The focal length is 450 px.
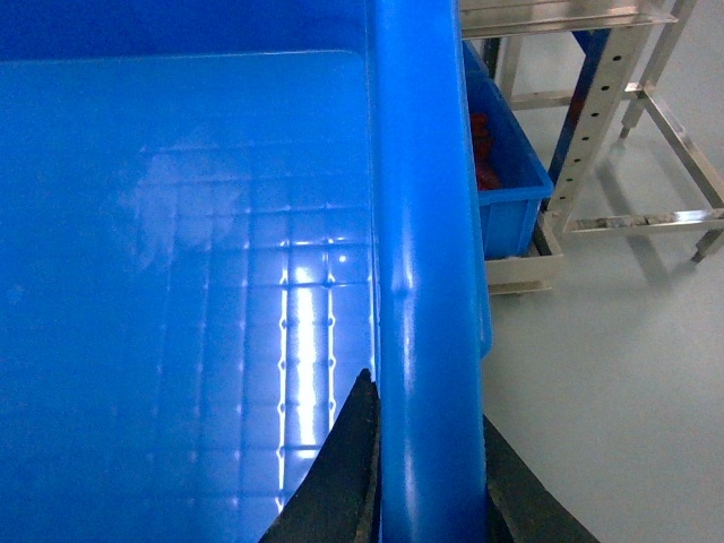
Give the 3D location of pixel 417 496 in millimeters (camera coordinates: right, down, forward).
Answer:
(7, 32, 67)

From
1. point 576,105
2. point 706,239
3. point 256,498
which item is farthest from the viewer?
point 706,239

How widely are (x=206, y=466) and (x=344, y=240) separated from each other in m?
0.133

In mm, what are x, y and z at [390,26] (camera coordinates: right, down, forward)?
(4, -50, 87)

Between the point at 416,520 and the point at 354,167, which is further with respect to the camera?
the point at 354,167

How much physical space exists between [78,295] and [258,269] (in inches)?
3.82

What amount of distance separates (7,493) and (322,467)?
230 mm

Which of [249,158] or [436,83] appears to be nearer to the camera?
[436,83]

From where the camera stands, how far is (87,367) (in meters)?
0.229

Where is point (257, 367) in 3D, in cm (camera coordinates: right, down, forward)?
(-5.8, 4.4, 22.8)

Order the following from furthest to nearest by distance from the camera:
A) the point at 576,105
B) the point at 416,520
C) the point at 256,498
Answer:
the point at 576,105, the point at 256,498, the point at 416,520

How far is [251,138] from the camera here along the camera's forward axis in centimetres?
26.5

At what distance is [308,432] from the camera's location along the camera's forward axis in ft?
0.695

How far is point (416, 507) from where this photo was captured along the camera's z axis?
0.067m

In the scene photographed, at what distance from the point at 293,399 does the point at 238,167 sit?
13.6 centimetres

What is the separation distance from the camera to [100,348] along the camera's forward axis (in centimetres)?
23.2

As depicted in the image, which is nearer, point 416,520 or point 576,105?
point 416,520

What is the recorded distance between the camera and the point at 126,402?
225 millimetres

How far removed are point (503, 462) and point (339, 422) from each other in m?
0.027

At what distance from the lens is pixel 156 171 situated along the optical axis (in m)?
0.261

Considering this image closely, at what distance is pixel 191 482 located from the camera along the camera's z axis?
21.4 cm

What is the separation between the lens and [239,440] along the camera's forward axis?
0.218m

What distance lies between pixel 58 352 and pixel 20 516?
0.075m
